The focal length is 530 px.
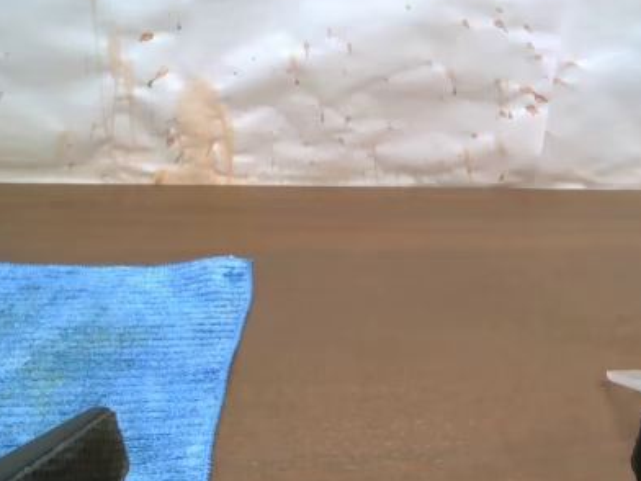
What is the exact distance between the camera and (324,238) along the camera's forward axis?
51.0 centimetres

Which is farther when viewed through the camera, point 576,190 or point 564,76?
point 576,190

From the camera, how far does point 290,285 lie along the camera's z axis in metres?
0.44

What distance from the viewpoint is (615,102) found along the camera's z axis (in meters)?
0.58

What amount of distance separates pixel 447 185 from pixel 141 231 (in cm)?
33.9

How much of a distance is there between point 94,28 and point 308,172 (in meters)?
0.26

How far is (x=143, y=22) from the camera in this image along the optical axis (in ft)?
1.78

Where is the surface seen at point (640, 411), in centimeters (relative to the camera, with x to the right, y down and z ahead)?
(20.2, 10.8, 31.6)

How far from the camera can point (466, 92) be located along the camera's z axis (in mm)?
571

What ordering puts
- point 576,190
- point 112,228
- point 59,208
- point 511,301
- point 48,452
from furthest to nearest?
point 576,190 > point 59,208 > point 112,228 > point 511,301 > point 48,452

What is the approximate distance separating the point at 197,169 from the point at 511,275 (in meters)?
0.36

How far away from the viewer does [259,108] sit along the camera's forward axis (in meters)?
0.58

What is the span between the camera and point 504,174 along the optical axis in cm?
61.2

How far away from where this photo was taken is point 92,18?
1.771 ft

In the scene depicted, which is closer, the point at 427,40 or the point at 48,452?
the point at 48,452

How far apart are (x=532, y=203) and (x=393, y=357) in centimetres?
31.1

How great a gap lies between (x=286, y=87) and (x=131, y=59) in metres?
0.16

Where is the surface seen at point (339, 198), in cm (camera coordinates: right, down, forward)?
(2.2, -4.6, 58.6)

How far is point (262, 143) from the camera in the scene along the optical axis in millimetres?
597

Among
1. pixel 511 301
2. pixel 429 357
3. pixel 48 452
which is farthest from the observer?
pixel 511 301

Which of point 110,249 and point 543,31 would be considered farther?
point 543,31

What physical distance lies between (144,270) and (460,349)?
0.26 metres

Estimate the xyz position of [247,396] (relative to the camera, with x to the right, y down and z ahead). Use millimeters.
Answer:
(-44, 96, 330)
